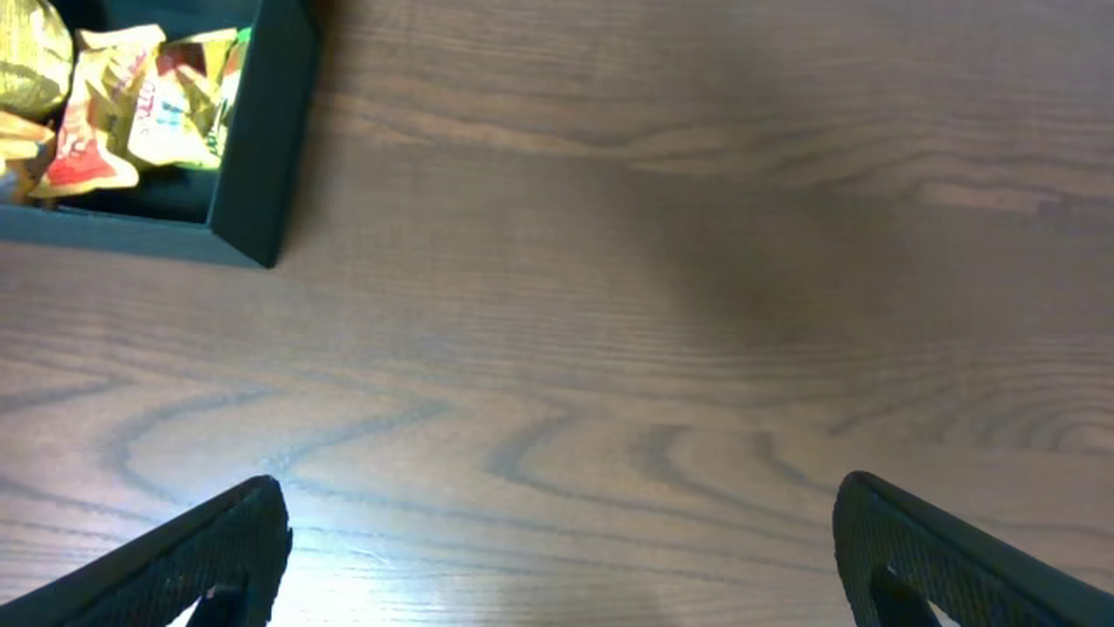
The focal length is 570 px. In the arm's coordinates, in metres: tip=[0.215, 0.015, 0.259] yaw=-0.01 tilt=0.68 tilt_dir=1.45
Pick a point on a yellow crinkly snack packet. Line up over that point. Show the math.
Yellow crinkly snack packet: pixel (91, 166)
Spot straight below the gripper: (512, 470)
Offset right in the image ≈ -0.257 m
Offset up in the image ≈ 0.172 m
Image right, in the arm's axes = (cos(yaw), sin(yaw)) = (cos(-0.01), sin(-0.01)) = (1.000, -0.010)
Image up, in the arm's axes = (-sin(yaw), cos(yaw)) = (0.010, 1.000)
Move = offset right * image right + offset up * image up = -0.257 * (1.000, -0.010) + 0.172 * (0.010, 1.000) = (-0.255, 0.175) m
Target = tip + move = (0.215, 0.015) + (-0.255, 0.175) = (-0.040, 0.190) m
Length of the move = sqrt((-0.255)^2 + 0.175^2) = 0.309 m
Lined up to begin with (within 0.02 m)? 0.309 >= 0.02, so no
